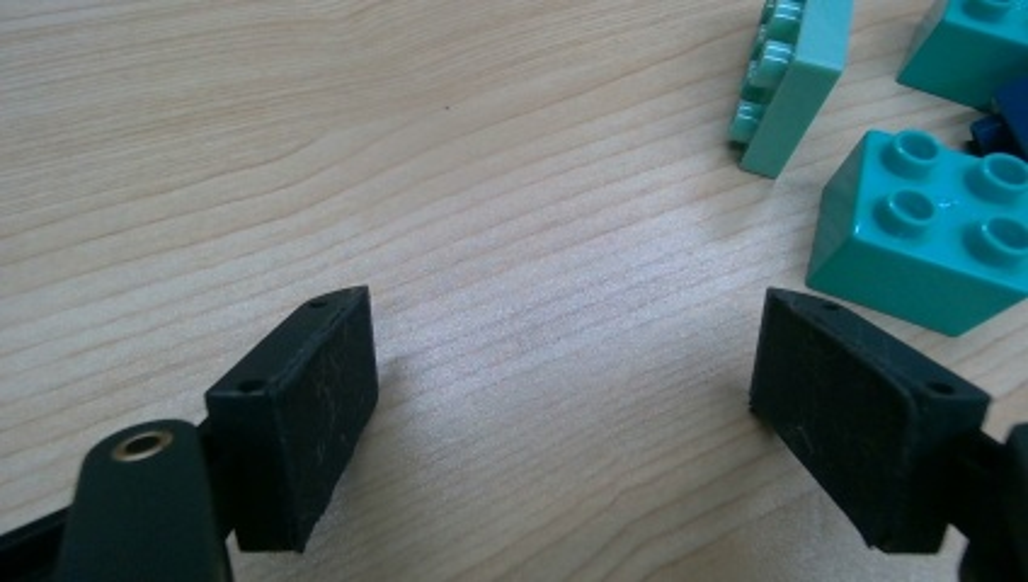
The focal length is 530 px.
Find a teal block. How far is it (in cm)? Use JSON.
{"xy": [920, 255], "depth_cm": 9.7}
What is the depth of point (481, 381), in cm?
10.5
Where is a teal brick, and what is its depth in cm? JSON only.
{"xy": [968, 47], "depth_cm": 13.3}
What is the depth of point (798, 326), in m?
0.08
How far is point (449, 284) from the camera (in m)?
0.12
